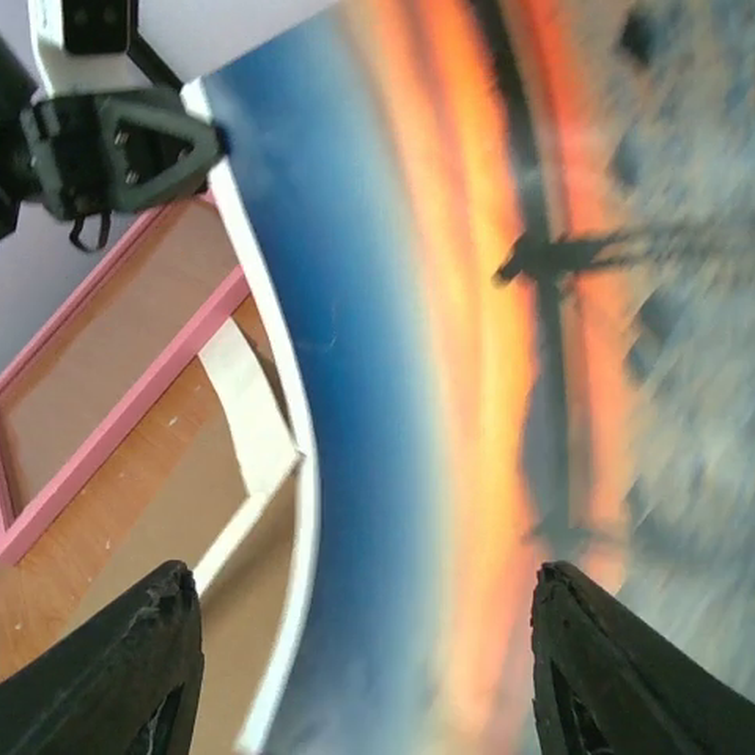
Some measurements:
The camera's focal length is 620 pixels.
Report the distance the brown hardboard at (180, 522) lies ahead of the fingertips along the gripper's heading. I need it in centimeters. The approach depth from the fingertips to the brown hardboard at (180, 522) is about 30.9 cm.
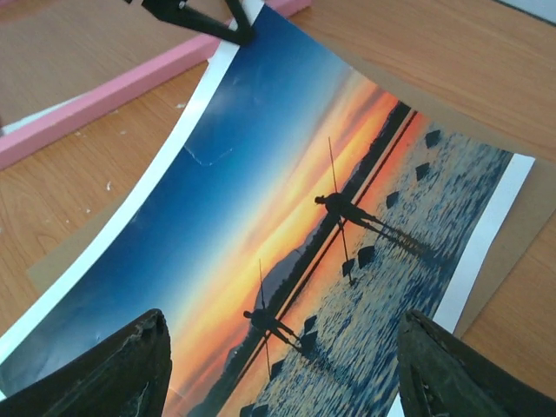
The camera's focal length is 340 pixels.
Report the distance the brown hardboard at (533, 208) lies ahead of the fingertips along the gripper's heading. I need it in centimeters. The approach depth from the fingertips to the brown hardboard at (533, 208) is about 19.4 cm.
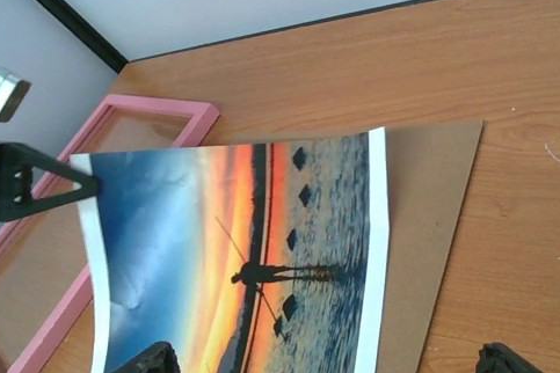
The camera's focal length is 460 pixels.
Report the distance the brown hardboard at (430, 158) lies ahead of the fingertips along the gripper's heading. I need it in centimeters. The approach depth from the fingertips to the brown hardboard at (430, 158) is about 29.7 cm.
